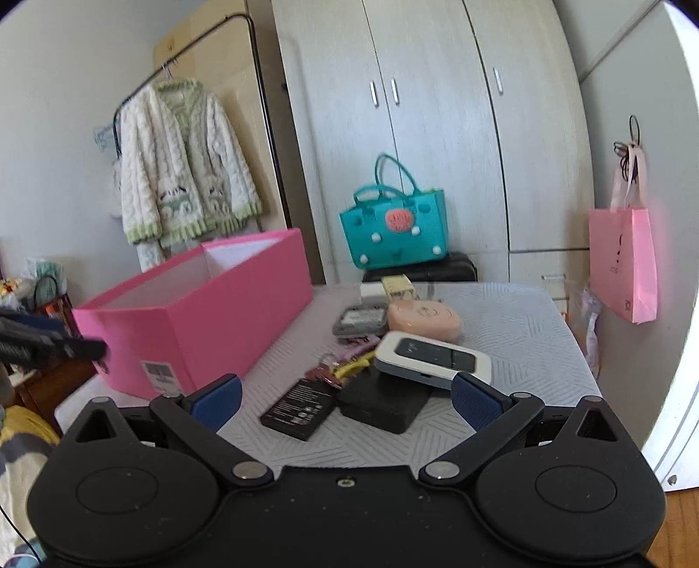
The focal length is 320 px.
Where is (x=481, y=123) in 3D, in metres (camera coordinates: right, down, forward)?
(0.451, -0.600, 0.896)

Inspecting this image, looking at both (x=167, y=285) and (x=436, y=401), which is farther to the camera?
(x=167, y=285)

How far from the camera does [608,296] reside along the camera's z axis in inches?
26.59

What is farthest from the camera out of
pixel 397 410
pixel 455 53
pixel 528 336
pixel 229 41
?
pixel 229 41

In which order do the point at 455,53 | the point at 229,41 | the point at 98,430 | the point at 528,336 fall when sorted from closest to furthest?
the point at 98,430, the point at 528,336, the point at 455,53, the point at 229,41

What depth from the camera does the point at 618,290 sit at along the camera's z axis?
0.608 m

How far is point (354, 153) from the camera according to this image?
1.071 meters

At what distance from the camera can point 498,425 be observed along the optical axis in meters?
0.071

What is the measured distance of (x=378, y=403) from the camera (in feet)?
0.778

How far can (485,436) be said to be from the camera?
0.067 metres

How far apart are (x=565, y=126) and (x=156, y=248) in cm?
150.0

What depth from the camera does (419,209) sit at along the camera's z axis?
35.93 inches

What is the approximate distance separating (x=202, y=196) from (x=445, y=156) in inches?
35.21

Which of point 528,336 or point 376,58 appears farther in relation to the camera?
point 376,58

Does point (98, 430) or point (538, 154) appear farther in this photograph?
point (538, 154)

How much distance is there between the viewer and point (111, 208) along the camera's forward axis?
50.42 inches

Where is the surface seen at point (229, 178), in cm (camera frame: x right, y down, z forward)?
(-47.0, -50.7, 118.8)

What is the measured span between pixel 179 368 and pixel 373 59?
1143 mm

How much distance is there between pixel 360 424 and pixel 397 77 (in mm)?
1109

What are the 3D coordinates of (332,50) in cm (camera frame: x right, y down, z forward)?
(-4.9, -92.0, 92.1)

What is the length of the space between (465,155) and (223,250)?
0.850 metres

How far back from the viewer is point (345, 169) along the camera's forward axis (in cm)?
110.5

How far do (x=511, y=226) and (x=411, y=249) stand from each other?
0.390m
